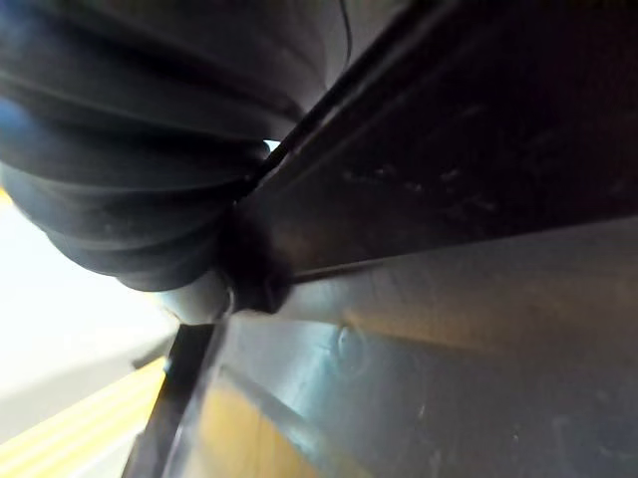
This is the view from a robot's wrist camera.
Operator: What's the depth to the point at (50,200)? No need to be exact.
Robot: Approximately 60 millimetres.
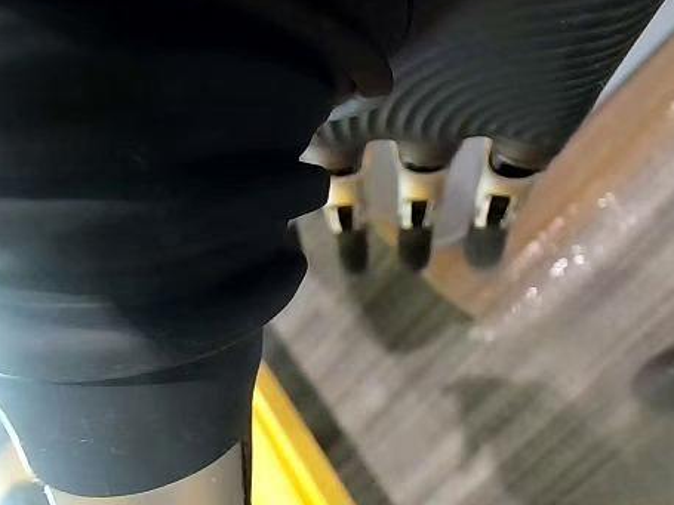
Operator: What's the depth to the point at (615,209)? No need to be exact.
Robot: Approximately 523 millimetres.
